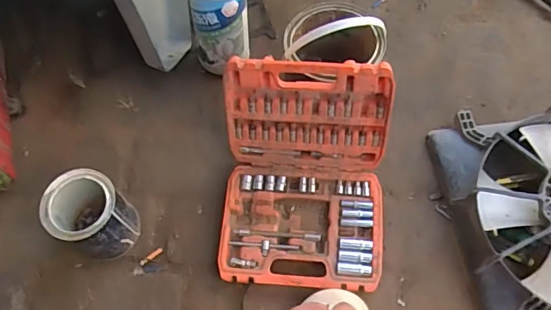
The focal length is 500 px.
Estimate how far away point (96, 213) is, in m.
0.714
